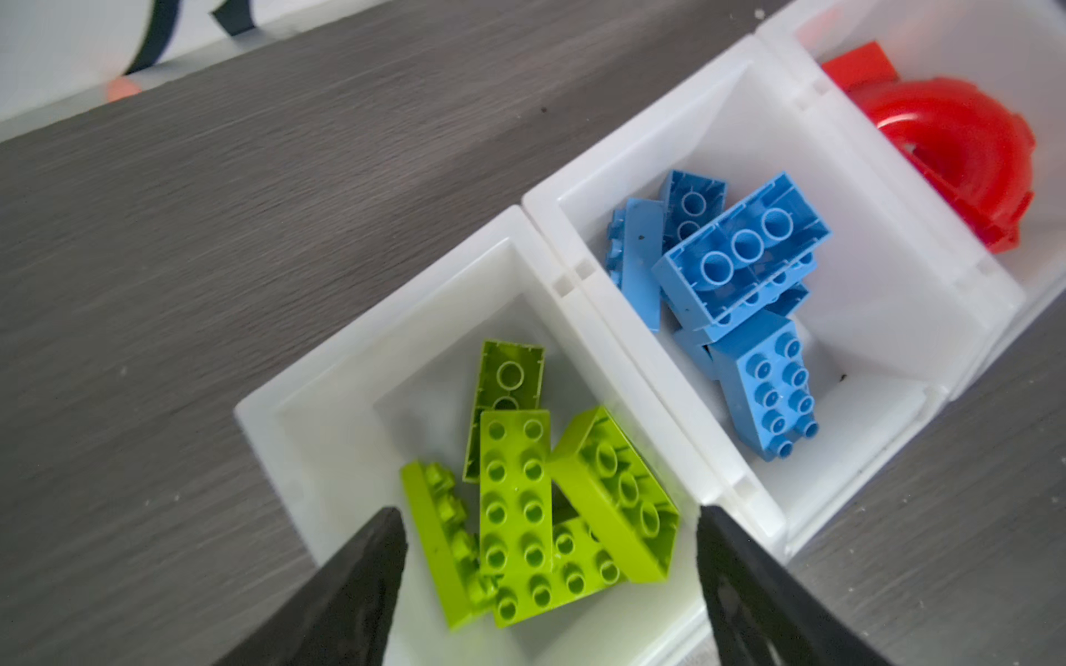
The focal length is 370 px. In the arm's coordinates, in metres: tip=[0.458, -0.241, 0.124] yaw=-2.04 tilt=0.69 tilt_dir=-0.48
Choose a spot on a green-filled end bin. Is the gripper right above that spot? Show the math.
Green-filled end bin: pixel (312, 450)
Spot straight below the gripper: (541, 480)
Gap right in the picture ≈ -0.081 m
Gap up in the picture ≈ 0.015 m
Picture right, in the arm's axes = (cos(yaw), sin(yaw)) = (cos(-2.04), sin(-2.04)) = (-0.452, -0.892)
Picture up, in the arm's axes = (-sin(yaw), cos(yaw)) = (0.892, -0.452)
Move = gap right × picture right + gap up × picture up = -0.081 × (-0.452, -0.892) + 0.015 × (0.892, -0.452) = (0.050, 0.065) m
Goal = tip + move = (0.458, -0.241) + (0.050, 0.065) = (0.508, -0.176) m
Length of the move = √(0.050² + 0.065²) = 0.082 m
Lined up (within 0.02 m)? 0.082 ≥ 0.02, so no
